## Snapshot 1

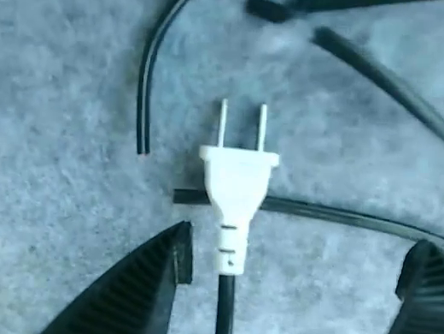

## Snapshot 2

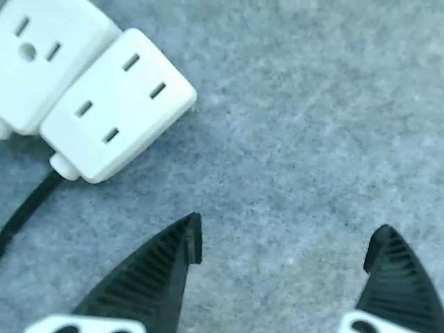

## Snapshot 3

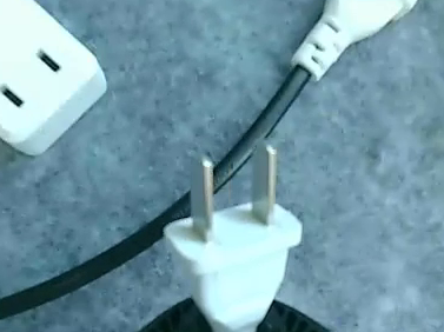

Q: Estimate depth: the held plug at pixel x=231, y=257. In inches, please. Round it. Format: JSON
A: {"value_in": 4}
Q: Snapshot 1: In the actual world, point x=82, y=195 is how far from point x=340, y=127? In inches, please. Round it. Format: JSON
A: {"value_in": 4}
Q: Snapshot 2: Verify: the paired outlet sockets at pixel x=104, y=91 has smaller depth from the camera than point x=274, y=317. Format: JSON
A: {"value": true}
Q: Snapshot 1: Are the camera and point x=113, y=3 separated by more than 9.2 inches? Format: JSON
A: {"value": false}
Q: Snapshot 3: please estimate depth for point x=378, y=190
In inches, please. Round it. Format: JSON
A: {"value_in": 6}
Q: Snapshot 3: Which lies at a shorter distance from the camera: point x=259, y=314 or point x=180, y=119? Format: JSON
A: {"value": "point x=259, y=314"}
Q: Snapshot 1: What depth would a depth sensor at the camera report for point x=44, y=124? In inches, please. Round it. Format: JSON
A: {"value_in": 5}
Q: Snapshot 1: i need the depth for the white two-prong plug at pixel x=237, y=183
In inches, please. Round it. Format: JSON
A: {"value_in": 5}
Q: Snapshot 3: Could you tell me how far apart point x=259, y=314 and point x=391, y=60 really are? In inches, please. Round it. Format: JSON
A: {"value_in": 4}
